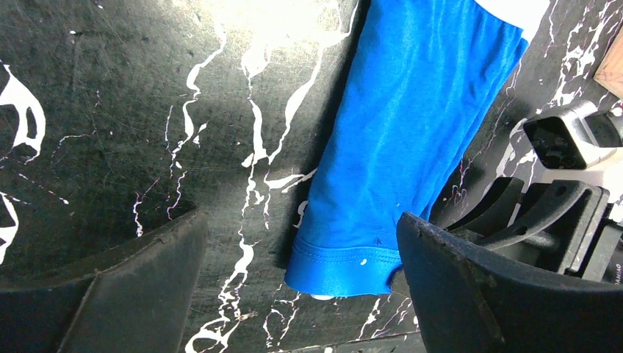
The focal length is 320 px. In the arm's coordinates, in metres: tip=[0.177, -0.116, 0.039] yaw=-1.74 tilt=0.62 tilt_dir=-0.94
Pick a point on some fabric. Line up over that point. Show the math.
Fabric: at (440, 48)
Where the gripper would land: (278, 193)
Gap right in the picture ≈ 0.087 m
Gap up in the picture ≈ 0.072 m
Picture right, in the arm's axes = (cos(yaw), sin(yaw)) = (cos(-1.74), sin(-1.74)) = (-0.168, -0.986)
Picture up, in the arm's axes = (-sin(yaw), cos(yaw)) = (0.986, -0.168)
Move = gap right × picture right + gap up × picture up = 0.087 × (-0.168, -0.986) + 0.072 × (0.986, -0.168) = (0.056, -0.098) m
Target = tip + move = (0.177, -0.116) + (0.056, -0.098) = (0.233, -0.214) m
Length of the move = √(0.056² + (-0.098)²) = 0.113 m
Lined up before the move (within 0.02 m)? 0.113 ≥ 0.02, so no
